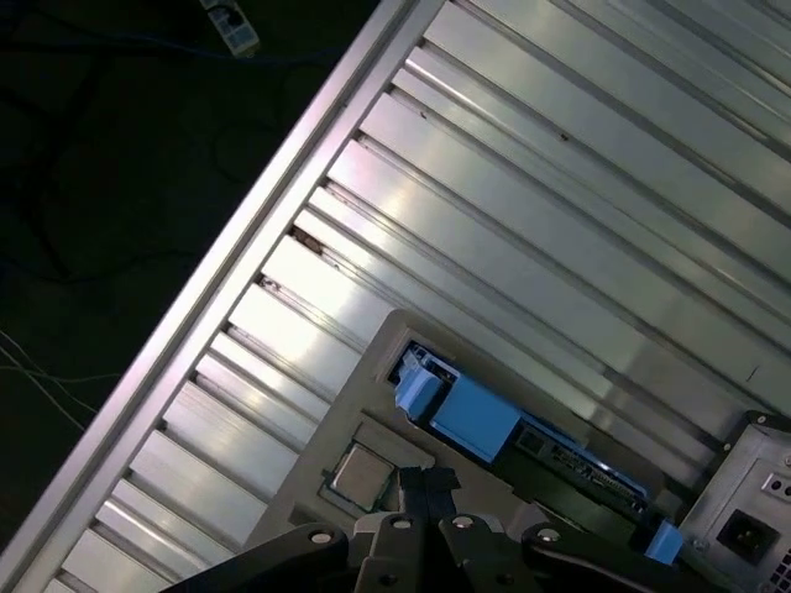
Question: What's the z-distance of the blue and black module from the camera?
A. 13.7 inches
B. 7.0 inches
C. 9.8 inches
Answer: B. 7.0 inches

